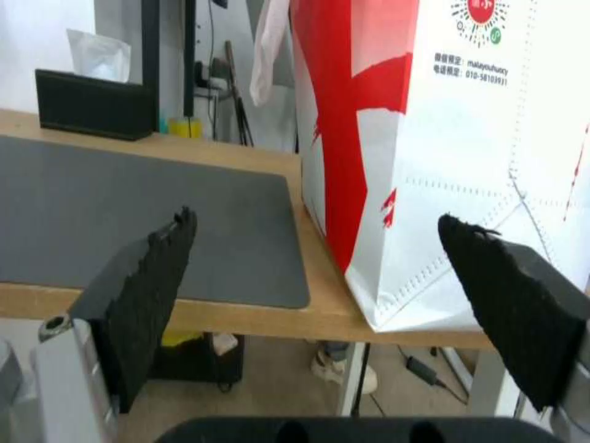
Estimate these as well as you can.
<question>The bag @ (431, 154): less than 11 centimetres from camera?
1) No
2) Yes</question>
<answer>1) No</answer>
<question>distance from camera to the surface at (122, 82)?
1) 46.1 centimetres
2) 70.7 centimetres</question>
<answer>2) 70.7 centimetres</answer>
<question>i need the depth for the surface at (571, 151)
1) 7.6 centimetres
2) 38.7 centimetres
3) 22.5 centimetres
4) 13.1 centimetres</question>
<answer>3) 22.5 centimetres</answer>
<question>Is it the case that the black tissue box @ (92, 104) is closer to the camera than the surface at (235, 18)?
1) Yes
2) No</question>
<answer>1) Yes</answer>
<question>Depth reading at the surface at (434, 83)?
1) 13.0 centimetres
2) 20.9 centimetres</question>
<answer>2) 20.9 centimetres</answer>
